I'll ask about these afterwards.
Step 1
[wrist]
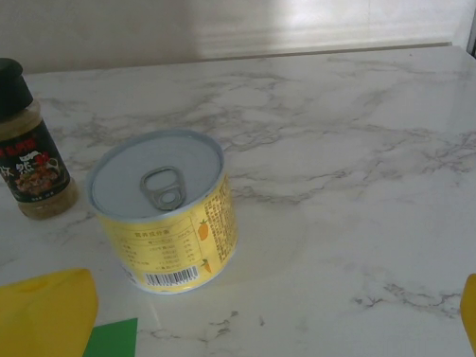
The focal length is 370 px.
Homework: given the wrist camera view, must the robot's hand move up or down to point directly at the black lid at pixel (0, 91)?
Up
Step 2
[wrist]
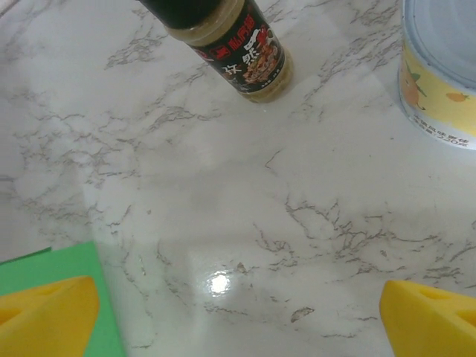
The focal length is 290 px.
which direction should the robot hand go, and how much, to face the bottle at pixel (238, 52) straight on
Left 0.0 inches; up 2.7 inches
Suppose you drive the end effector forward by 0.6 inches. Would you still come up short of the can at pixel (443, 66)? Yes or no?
Yes
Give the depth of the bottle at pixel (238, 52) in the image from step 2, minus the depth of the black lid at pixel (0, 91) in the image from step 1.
-2.9 inches
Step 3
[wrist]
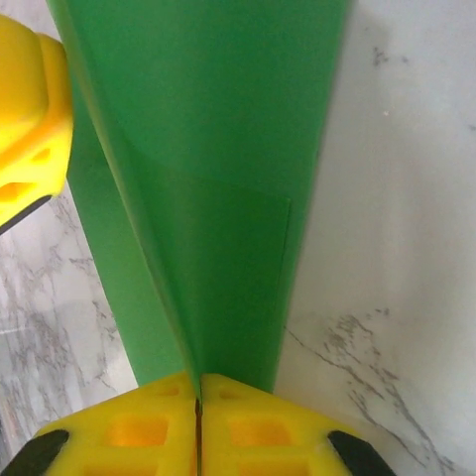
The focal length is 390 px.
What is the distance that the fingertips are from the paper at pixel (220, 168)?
2.1 inches
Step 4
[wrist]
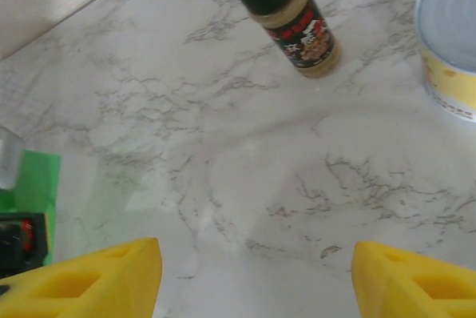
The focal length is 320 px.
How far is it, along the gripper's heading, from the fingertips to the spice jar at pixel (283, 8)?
4.9 inches
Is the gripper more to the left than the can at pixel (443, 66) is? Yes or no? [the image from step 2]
Yes
